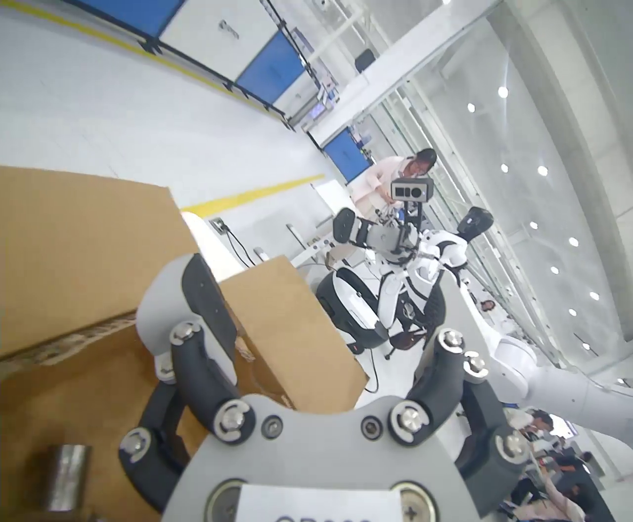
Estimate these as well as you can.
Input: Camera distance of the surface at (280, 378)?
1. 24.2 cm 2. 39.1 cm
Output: 1.
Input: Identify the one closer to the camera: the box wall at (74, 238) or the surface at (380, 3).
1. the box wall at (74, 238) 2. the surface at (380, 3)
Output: 1.
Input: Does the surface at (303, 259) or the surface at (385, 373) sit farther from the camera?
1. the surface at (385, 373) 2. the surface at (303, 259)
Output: 1.
